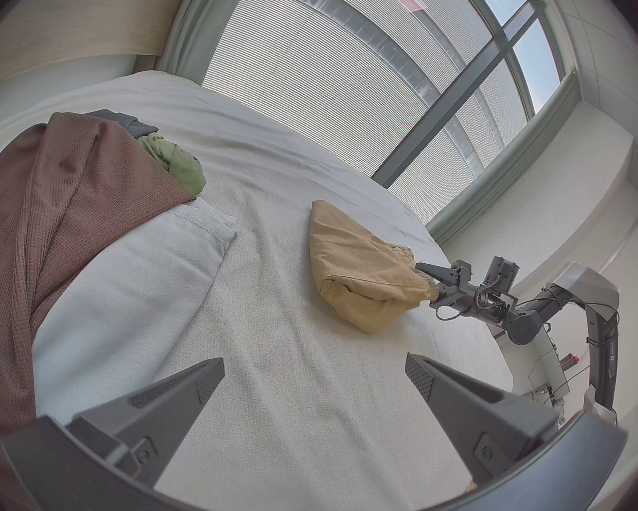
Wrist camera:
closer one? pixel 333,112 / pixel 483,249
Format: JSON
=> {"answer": "pixel 333,112"}
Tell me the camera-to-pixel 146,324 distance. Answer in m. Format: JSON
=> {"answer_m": 0.110}
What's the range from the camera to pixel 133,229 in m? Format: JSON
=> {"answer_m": 0.128}
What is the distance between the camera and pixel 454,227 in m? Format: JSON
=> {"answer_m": 1.685}
